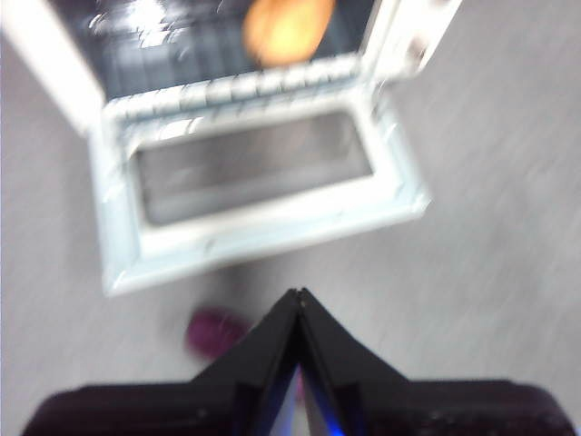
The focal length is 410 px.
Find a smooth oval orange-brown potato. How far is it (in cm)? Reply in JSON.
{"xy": [283, 31], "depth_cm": 36.1}
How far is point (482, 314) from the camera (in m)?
0.413
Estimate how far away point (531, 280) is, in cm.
42.8
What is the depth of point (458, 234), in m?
0.439
